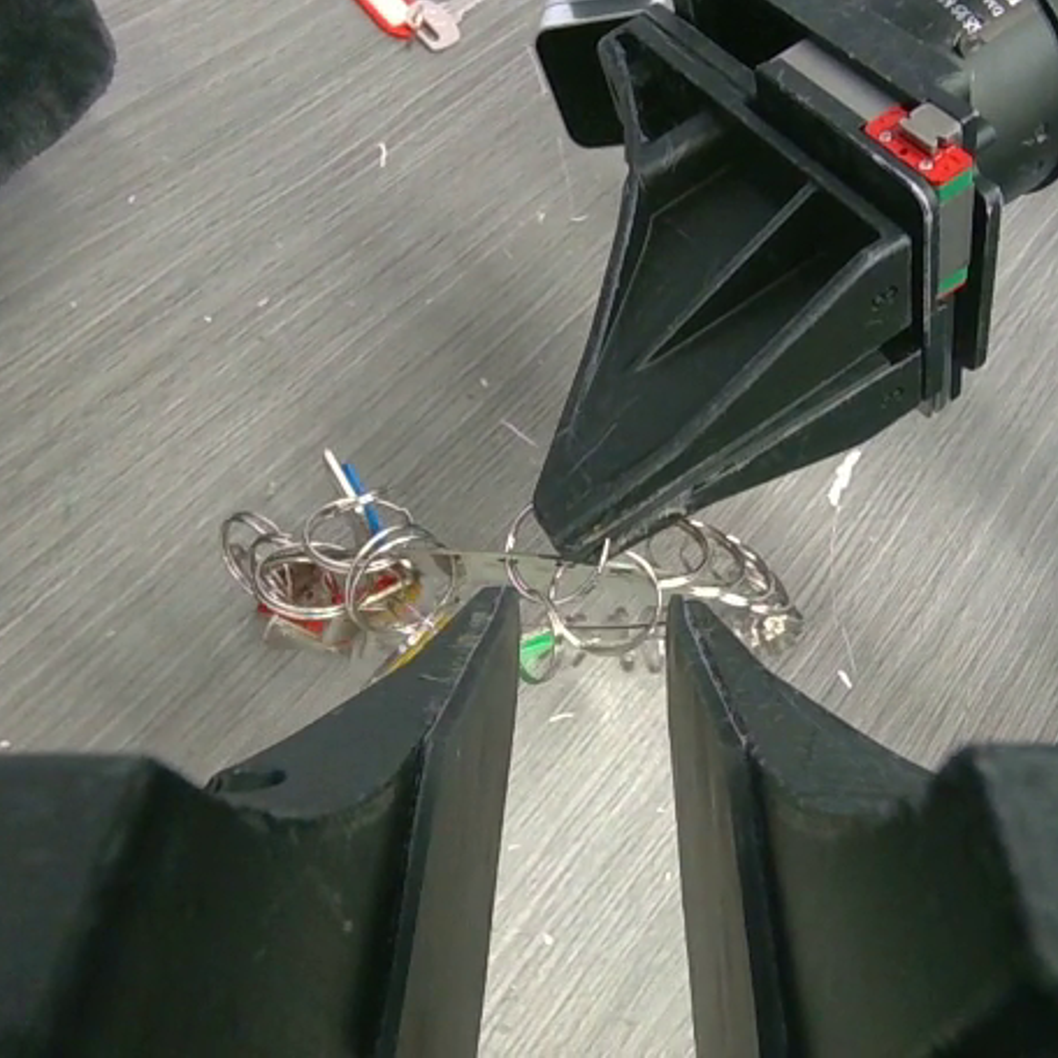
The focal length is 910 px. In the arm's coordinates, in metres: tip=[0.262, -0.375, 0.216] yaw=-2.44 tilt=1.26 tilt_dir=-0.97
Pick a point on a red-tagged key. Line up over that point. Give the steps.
Red-tagged key: pixel (386, 12)
Going straight down, the gripper lands at: (431, 741)
Offset right in the picture ≈ -0.046 m
Offset up in the picture ≈ 0.318 m
Picture right, in the arm's axes = (cos(yaw), sin(yaw)) = (cos(-2.44), sin(-2.44)) = (-0.764, -0.645)
Picture up, in the arm's axes = (-sin(yaw), cos(yaw)) = (0.645, -0.764)
Move = offset right × picture right + offset up × picture up = -0.046 × (-0.764, -0.645) + 0.318 × (0.645, -0.764) = (0.240, -0.213) m
New position = tip + move = (0.262, -0.375) + (0.240, -0.213) = (0.502, -0.588) m
Length of the move = √(0.240² + (-0.213)²) = 0.321 m
Lined up before moving (within 0.02 m)? 0.321 ≥ 0.02, so no
